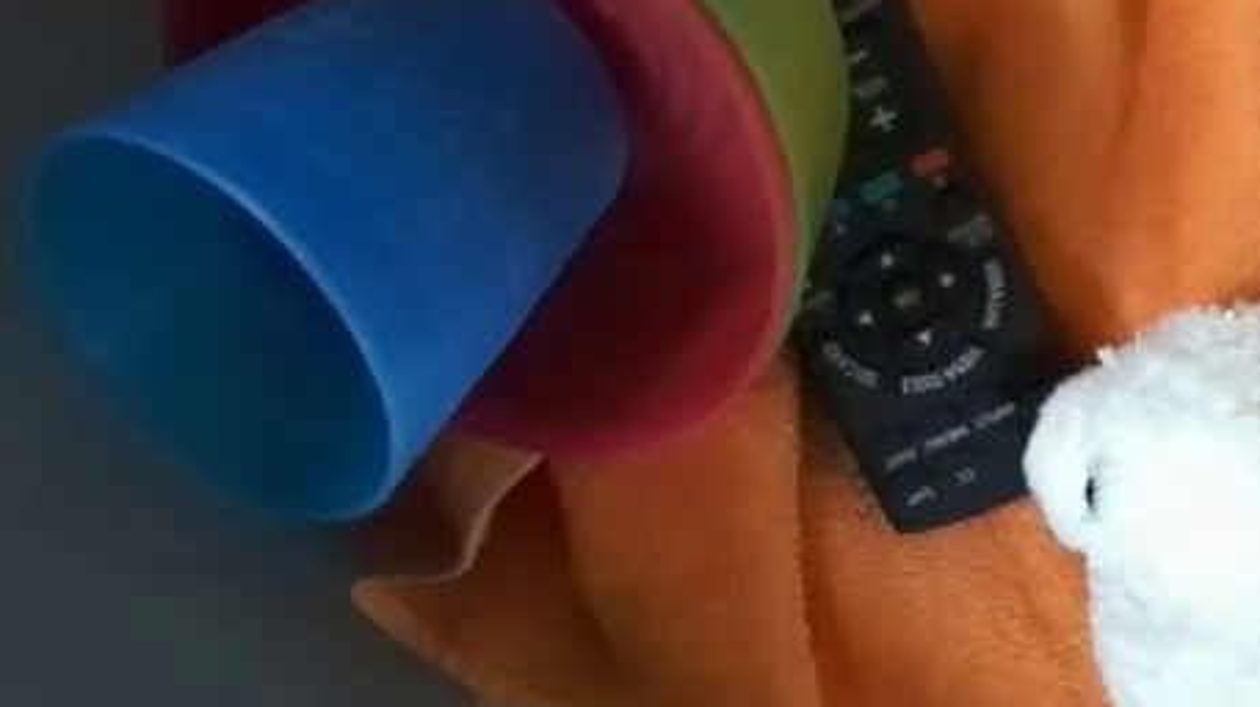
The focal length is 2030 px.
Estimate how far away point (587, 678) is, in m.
0.461
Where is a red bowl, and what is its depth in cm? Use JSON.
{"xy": [647, 343], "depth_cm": 36.1}
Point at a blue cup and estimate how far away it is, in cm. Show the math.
Location: (316, 219)
Edges: (170, 75), (506, 340)
Apparent size = √((506 − 170)² + (340 − 75)²) = 428 px
Real size ≈ 6.4 cm
Depth = focal length × real size / apparent size = 2030 × 6.4 / 428 = 30.4 cm
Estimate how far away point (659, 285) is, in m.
0.361
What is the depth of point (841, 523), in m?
0.439
